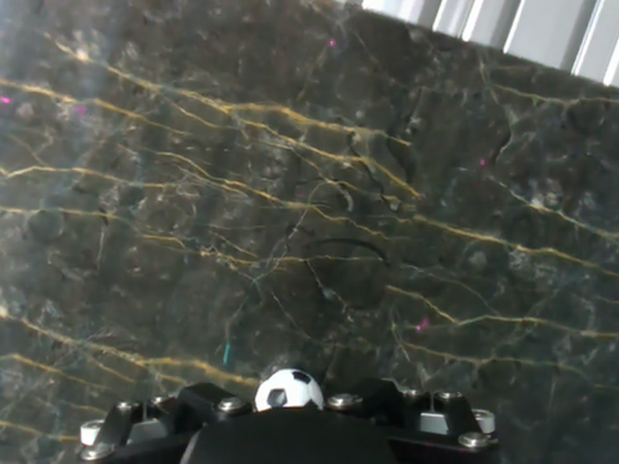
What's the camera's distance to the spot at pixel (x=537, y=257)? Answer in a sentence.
The picture puts the spot at pixel (x=537, y=257) at a depth of 318 mm.
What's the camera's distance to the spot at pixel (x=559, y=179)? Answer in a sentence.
In camera coordinates, the spot at pixel (x=559, y=179) has a depth of 317 mm.
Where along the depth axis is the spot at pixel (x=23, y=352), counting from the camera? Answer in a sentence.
The spot at pixel (x=23, y=352) is at a depth of 321 mm.
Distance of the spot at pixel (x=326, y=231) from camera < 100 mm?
no
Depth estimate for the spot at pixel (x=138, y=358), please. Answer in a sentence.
The range from the camera to the spot at pixel (x=138, y=358) is 321 mm.
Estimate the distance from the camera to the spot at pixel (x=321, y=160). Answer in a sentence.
The depth of the spot at pixel (x=321, y=160) is 316 mm.
